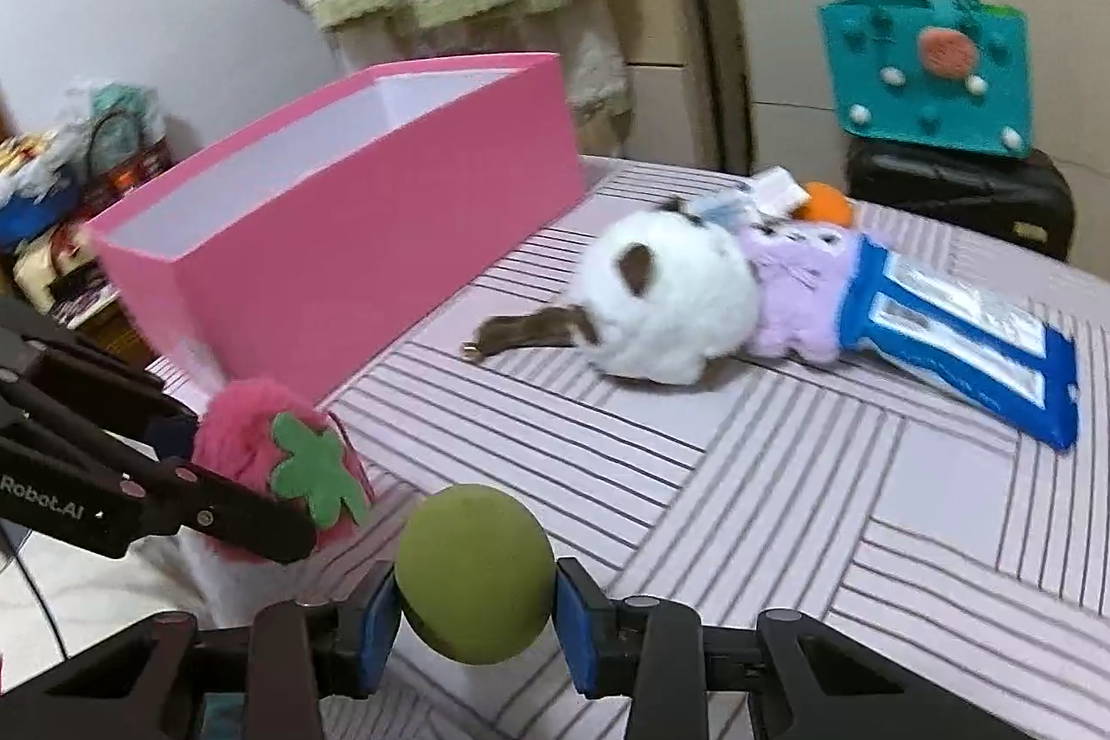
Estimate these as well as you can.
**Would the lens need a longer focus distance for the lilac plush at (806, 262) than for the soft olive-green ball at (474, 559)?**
yes

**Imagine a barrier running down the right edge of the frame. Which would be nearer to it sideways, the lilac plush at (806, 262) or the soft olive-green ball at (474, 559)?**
the lilac plush

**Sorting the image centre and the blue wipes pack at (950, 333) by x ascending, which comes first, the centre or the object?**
the centre

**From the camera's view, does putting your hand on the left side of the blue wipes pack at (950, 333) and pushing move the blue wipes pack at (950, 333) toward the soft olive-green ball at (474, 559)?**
no

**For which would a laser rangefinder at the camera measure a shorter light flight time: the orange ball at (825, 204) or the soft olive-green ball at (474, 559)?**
the soft olive-green ball

